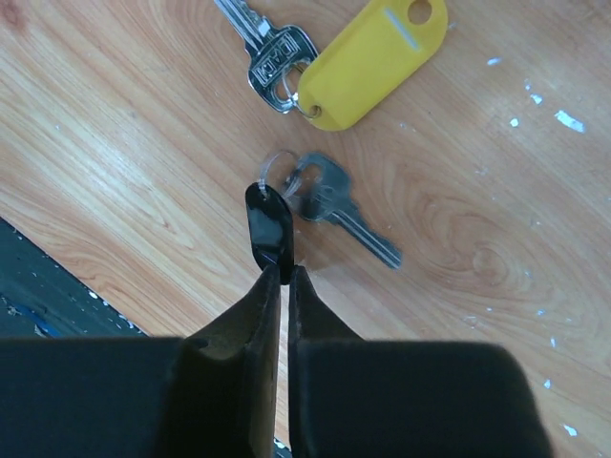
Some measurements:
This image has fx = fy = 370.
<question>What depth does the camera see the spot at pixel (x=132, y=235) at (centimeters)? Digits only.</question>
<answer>17.8</answer>
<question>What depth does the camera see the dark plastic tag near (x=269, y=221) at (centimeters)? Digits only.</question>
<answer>13.9</answer>
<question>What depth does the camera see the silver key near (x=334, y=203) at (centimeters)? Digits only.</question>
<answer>13.5</answer>
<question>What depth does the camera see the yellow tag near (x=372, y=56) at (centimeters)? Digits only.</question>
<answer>10.5</answer>
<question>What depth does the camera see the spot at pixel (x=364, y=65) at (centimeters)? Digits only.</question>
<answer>10.7</answer>
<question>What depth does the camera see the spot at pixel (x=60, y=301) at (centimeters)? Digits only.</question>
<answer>22.7</answer>
